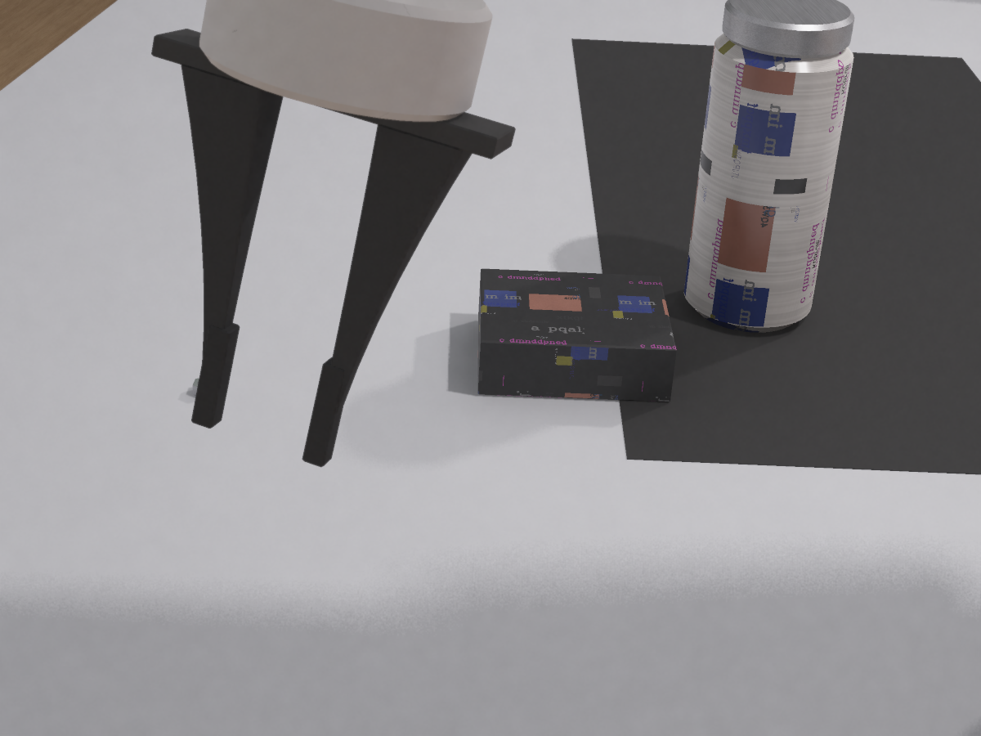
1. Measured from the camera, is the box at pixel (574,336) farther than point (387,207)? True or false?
true
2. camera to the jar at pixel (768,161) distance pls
about 71.0cm
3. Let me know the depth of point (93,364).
about 70.3cm
